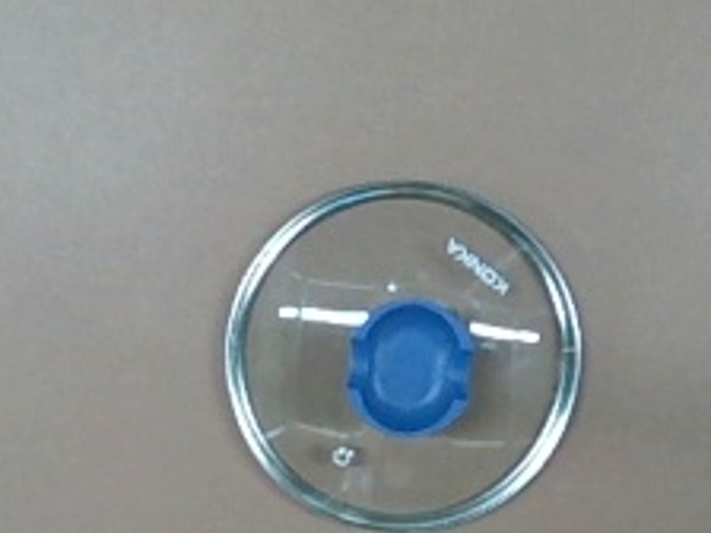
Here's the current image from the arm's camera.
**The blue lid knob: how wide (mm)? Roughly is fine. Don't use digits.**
fifty-four millimetres

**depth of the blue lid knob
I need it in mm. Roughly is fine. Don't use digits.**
five hundred fifty-five millimetres

